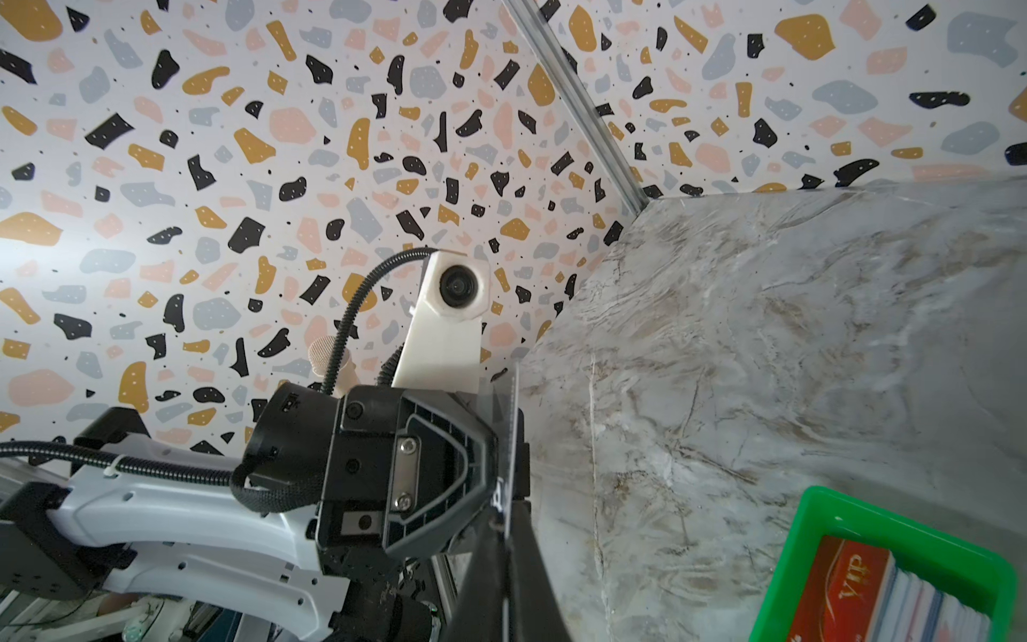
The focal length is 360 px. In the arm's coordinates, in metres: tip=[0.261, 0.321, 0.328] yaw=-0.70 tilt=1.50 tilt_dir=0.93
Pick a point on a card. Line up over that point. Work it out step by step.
Card: at (514, 422)
Spot straight below the gripper: below the picture
Gap right in the picture: about 0.009 m
Gap up in the picture: about 0.025 m
Picture right, in the arm's axes = (cos(yaw), sin(yaw)) = (cos(-0.70), sin(-0.70)) = (0.765, -0.644)
Picture up, in the arm's axes = (-sin(yaw), cos(yaw)) = (0.644, 0.765)
Move = gap right * picture right + gap up * picture up = 0.009 * (0.765, -0.644) + 0.025 * (0.644, 0.765) = (0.023, 0.013) m
New position = tip + move = (0.261, 0.321) + (0.023, 0.013) = (0.284, 0.334) m
Length of the move = sqrt(0.023^2 + 0.013^2) = 0.026 m
Lined up to begin with (within 0.02 m)? 0.026 >= 0.02, so no
